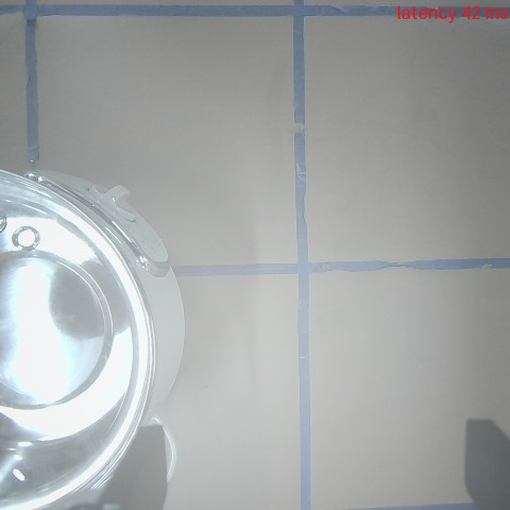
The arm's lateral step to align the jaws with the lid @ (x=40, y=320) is 209 millimetres to the left.
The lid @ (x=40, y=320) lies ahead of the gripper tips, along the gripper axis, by 251 millimetres.
